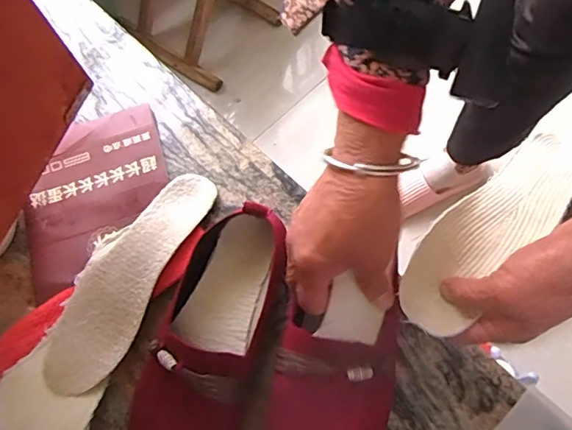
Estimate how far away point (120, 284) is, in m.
0.45
